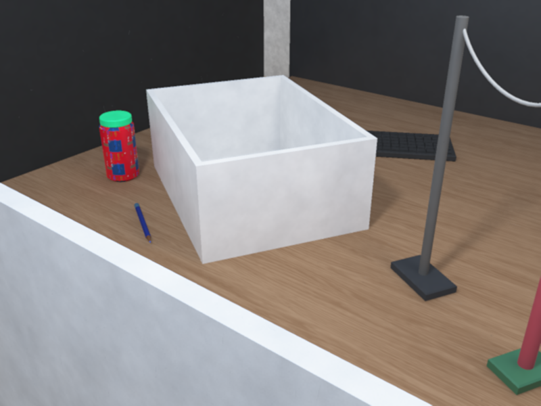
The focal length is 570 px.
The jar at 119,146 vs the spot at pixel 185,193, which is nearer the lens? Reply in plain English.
The spot at pixel 185,193, it seems.

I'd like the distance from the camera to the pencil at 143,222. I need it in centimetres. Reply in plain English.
It's 100.3 cm away.

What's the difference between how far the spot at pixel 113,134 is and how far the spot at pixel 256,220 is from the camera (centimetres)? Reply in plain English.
Depth difference is 20.4 cm.

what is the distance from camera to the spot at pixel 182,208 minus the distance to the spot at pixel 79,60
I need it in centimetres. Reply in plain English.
-38.6 cm.

